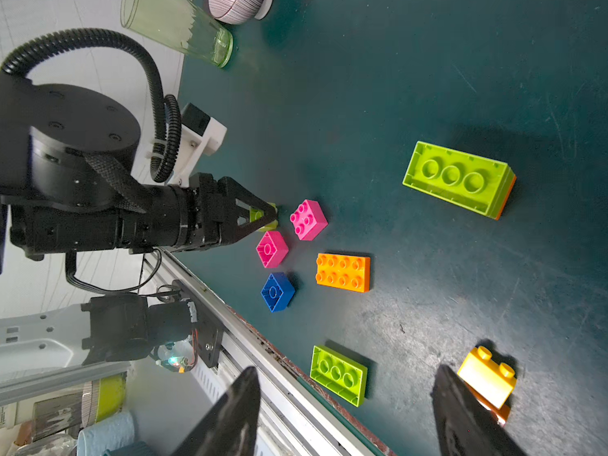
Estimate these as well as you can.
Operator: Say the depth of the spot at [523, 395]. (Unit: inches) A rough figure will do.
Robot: 7 in
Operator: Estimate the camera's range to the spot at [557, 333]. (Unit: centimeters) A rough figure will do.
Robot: 16 cm
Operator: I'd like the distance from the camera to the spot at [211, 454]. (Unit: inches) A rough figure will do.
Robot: 3 in
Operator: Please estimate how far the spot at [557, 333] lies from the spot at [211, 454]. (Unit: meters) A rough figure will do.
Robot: 0.21 m
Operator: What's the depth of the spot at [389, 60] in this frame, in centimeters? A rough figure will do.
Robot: 27 cm
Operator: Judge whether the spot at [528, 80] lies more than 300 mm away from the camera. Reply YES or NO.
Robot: NO
